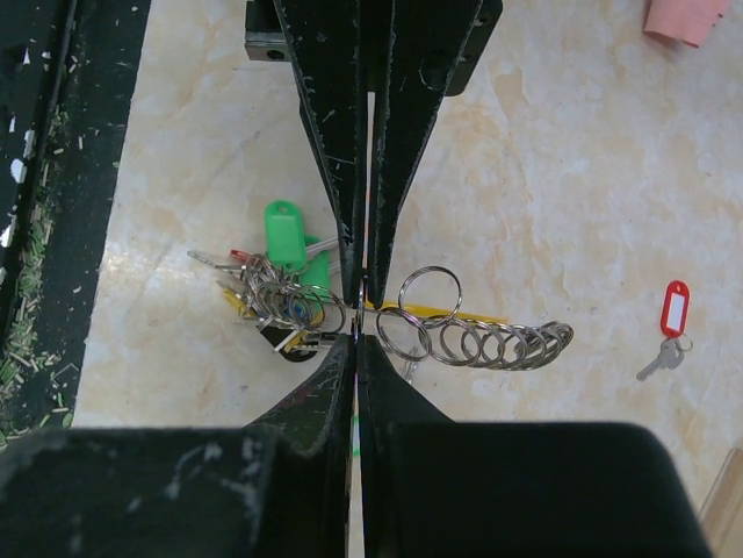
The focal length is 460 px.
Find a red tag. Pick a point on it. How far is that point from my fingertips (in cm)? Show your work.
Where the fingertips would meet: pixel (360, 344), depth ≈ 14.9 cm
Red tag: pixel (677, 293), depth ≈ 37.7 cm
Ahead = object depth − fingertip depth = 37.7 − 14.9 = 22.8 cm
Right of the fingertips ≈ 26.0 cm
Down from the fingertips ≈ -1.1 cm
Total distance = √(ahead² + right² + down²) = √(22.8² + 26.0² + (-1.1)²) = 34.6 cm
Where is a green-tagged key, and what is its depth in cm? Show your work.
Location: (282, 220)
Edge pixels: (265, 237), (304, 234)
Size in the image = √((304 − 265)² + (237 − 234)²) = 39 px
Real size ≈ 2.2 cm
Distance = focal length × real size ÷ size in the image = 460 × 2.2 ÷ 39 = 25.9 cm
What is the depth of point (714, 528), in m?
0.363
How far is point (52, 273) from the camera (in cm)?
25.1
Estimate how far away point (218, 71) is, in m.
0.270
